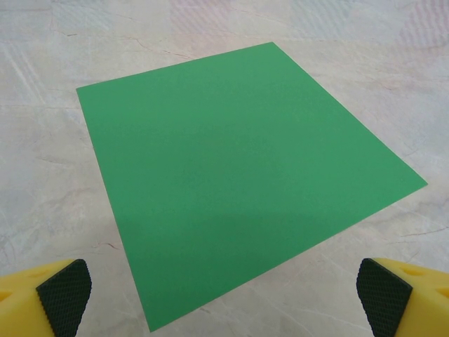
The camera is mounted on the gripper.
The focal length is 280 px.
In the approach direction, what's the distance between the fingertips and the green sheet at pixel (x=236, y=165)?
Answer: 97 millimeters
